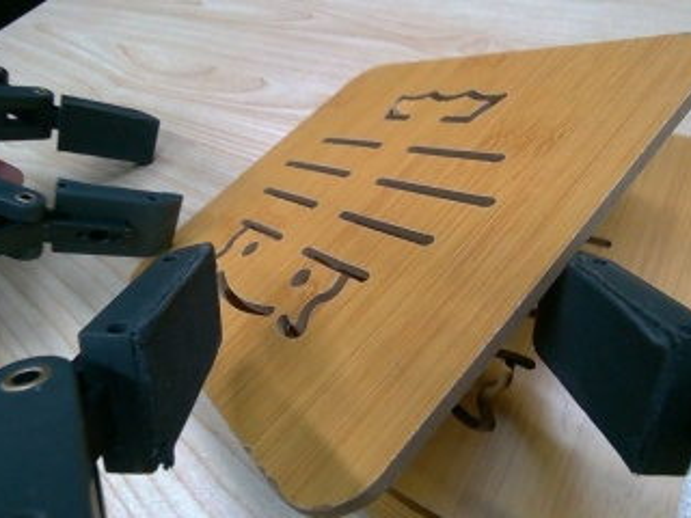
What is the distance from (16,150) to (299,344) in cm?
25.4

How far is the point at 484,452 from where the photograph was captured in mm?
113

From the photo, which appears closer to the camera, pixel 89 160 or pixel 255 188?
pixel 255 188

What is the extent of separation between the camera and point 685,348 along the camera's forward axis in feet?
0.207

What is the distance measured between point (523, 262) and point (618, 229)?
0.078 m

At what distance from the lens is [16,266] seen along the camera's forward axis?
198 mm

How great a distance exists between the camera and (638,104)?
0.364ft

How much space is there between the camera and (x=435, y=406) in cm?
7.1

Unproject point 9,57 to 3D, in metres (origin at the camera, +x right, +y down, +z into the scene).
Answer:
(-0.247, -0.149, 0.339)

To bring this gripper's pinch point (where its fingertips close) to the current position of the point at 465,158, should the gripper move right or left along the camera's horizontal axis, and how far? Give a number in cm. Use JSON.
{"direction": "right", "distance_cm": 2.1}

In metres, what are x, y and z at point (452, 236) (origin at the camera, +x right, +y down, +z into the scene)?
(0.021, -0.005, 0.094)

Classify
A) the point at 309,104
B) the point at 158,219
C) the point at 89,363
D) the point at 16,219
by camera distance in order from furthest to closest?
the point at 309,104 → the point at 158,219 → the point at 16,219 → the point at 89,363

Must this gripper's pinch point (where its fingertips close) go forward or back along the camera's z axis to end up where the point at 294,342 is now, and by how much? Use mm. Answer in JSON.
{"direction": "back", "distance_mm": 18}

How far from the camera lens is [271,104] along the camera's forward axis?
23.0cm

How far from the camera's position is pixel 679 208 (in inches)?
5.54

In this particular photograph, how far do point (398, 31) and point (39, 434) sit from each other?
245mm

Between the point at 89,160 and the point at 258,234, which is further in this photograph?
the point at 89,160

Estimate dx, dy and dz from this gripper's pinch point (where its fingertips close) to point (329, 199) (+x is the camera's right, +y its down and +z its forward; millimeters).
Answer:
(-12, -24, 25)

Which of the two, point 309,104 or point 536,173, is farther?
point 309,104

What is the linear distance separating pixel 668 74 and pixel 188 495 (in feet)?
0.533

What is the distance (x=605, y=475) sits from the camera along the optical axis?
10.5cm

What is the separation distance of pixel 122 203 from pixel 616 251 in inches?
6.02

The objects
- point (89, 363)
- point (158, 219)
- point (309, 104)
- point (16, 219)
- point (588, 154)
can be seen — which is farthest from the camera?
point (309, 104)

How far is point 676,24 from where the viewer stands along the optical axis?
0.200 metres

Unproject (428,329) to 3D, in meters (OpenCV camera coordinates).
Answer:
(0.014, 0.012, 0.082)

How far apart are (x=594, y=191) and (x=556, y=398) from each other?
54 millimetres

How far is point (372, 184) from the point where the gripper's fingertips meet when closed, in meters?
0.033
